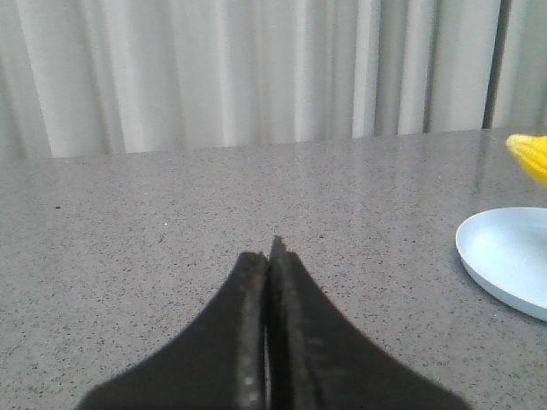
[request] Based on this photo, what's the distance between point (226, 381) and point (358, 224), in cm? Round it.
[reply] 46
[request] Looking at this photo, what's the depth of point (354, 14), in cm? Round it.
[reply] 72
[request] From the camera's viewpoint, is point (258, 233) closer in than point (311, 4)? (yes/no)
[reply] Yes.
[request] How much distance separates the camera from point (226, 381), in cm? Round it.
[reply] 6
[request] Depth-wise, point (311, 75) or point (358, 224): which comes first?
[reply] point (358, 224)
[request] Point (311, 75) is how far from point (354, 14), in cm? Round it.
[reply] 12
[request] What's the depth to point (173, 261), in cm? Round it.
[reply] 46
